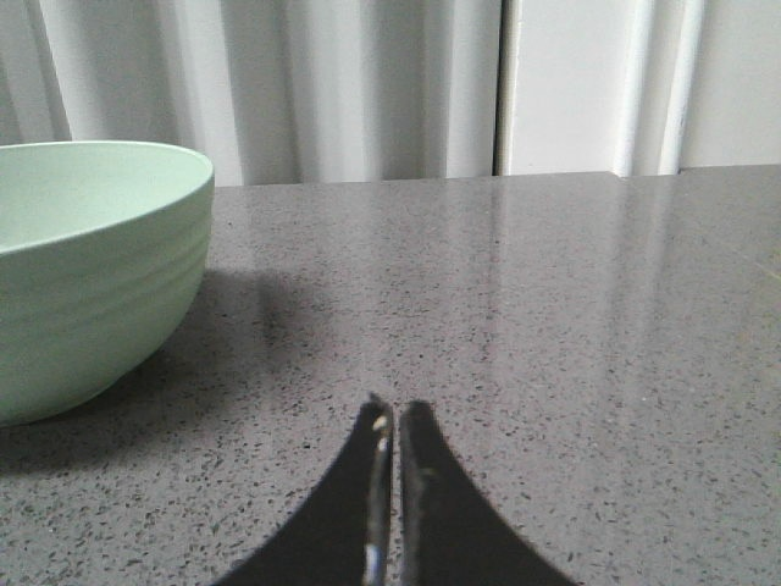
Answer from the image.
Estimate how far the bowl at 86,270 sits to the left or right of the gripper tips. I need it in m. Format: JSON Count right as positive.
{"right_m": -0.108}
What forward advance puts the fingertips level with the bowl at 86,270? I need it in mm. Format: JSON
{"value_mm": 103}
